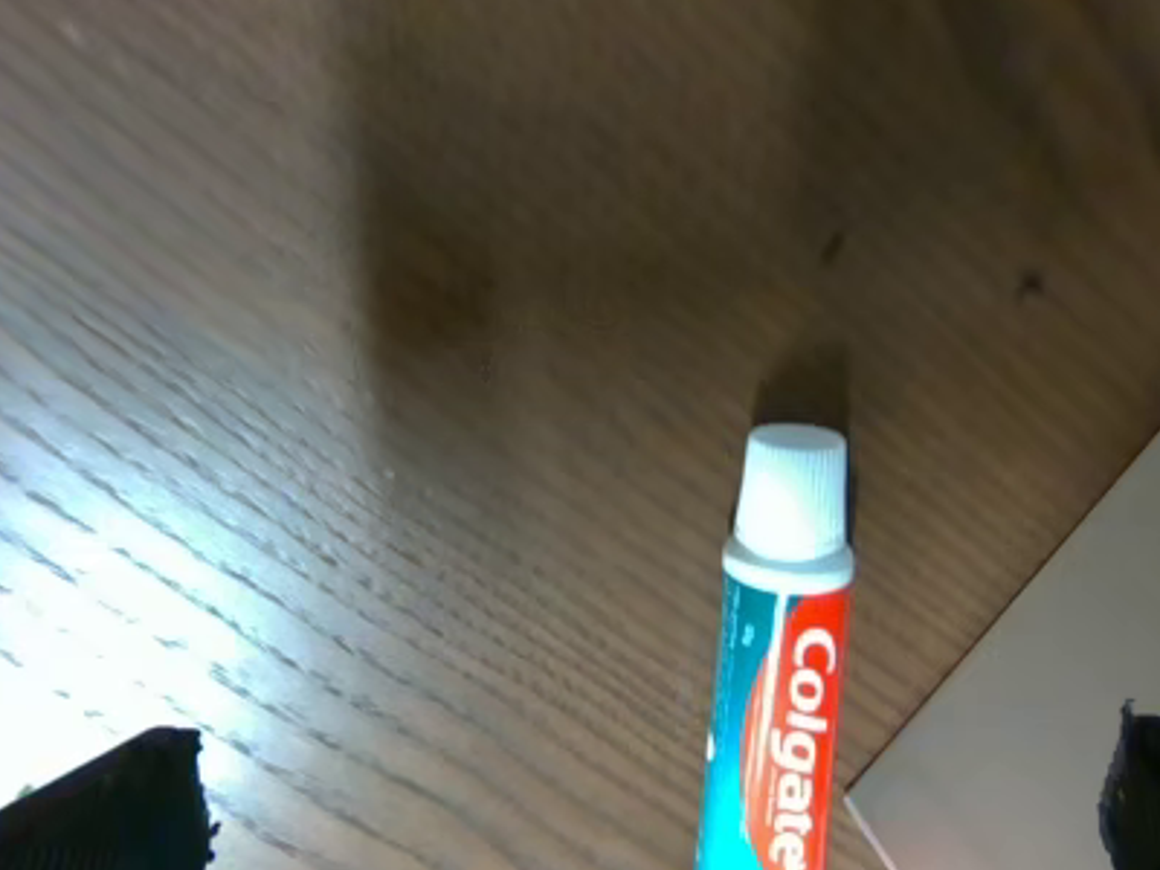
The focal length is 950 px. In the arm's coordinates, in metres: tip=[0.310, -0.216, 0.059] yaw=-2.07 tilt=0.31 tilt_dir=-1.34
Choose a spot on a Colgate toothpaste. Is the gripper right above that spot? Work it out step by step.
Colgate toothpaste: at (761, 813)
Where the gripper would land: (537, 541)
Offset right in the image ≈ 0.034 m
Offset up in the image ≈ -0.044 m
Image right, in the arm's axes = (cos(yaw), sin(yaw)) = (cos(-2.07), sin(-2.07)) = (-0.479, -0.878)
Image up, in the arm's axes = (-sin(yaw), cos(yaw)) = (0.878, -0.479)
Move = offset right * image right + offset up * image up = 0.034 * (-0.479, -0.878) + (-0.044) * (0.878, -0.479) = (-0.055, -0.009) m
New position = tip + move = (0.310, -0.216) + (-0.055, -0.009) = (0.255, -0.225) m
Length of the move = sqrt((-0.055)^2 + (-0.009)^2) = 0.056 m
Lined up (within 0.02 m)? 0.056 >= 0.02, so no
